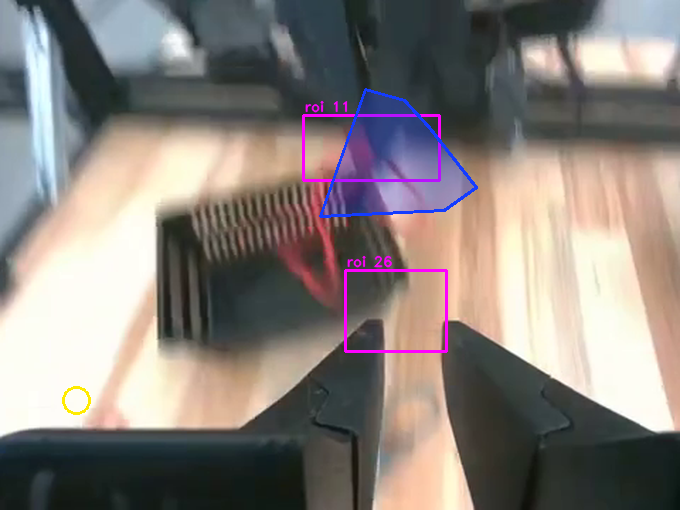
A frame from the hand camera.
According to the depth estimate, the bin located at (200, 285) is 33.7 cm from the camera.
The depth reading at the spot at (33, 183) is 44.8 cm.
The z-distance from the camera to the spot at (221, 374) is 31.6 cm.
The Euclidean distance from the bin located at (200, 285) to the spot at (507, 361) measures 28.8 cm.
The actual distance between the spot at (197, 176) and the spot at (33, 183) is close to 15.7 cm.
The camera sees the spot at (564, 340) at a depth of 30.3 cm.
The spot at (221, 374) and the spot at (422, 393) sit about 13.6 cm from each other.
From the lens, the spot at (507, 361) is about 7.9 cm away.
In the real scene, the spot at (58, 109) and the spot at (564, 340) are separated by 46.8 cm, point to point.
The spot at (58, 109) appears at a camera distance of 43.2 cm.
